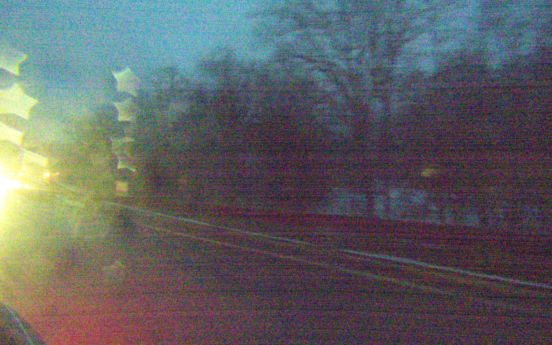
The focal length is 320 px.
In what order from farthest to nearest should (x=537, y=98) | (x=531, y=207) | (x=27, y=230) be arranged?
(x=537, y=98), (x=531, y=207), (x=27, y=230)

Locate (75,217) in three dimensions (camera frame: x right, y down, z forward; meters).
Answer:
(-7.10, 1.55, 11.19)

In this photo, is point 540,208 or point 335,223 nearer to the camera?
point 540,208

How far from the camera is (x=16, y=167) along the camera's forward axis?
184 ft

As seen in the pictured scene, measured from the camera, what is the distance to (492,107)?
76.3ft

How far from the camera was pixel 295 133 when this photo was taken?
38.5 m

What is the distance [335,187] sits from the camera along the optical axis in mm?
25775

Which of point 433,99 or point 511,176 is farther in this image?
point 433,99

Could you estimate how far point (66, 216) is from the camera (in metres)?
11.6

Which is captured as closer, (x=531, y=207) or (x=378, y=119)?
(x=531, y=207)

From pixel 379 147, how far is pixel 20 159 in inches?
2399

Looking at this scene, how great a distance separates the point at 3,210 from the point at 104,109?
217 ft

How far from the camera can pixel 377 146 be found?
36154 mm

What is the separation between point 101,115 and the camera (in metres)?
69.1

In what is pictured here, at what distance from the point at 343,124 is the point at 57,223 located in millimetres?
34767

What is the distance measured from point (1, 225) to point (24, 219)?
1440mm

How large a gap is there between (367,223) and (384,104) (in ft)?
36.3

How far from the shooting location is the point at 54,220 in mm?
10480

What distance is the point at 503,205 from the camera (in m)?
17.4

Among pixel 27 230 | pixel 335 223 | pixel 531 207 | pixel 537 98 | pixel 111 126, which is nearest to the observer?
pixel 27 230

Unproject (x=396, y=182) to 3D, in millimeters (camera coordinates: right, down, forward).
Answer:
(10580, 902, 28074)

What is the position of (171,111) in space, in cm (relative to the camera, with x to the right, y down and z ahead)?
(-2008, -1145, 6062)

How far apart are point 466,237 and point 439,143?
10.5m
